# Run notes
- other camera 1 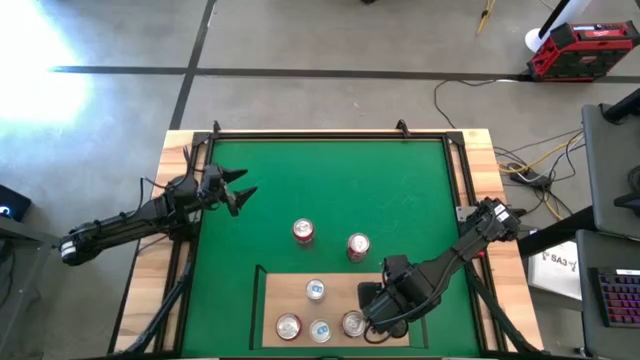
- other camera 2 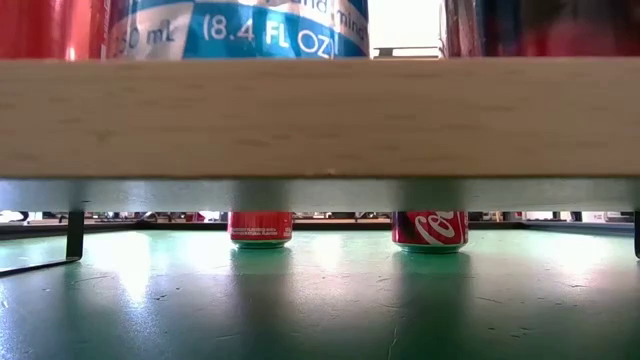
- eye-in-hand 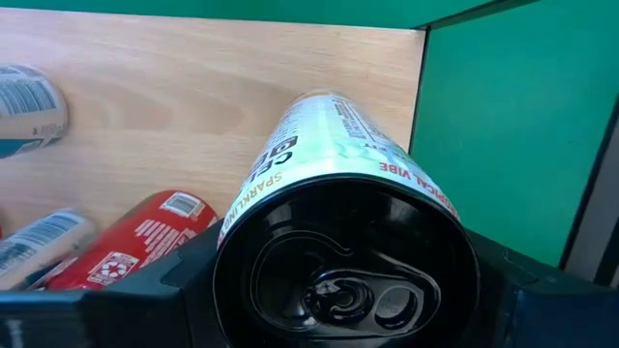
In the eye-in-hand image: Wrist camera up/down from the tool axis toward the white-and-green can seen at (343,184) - up
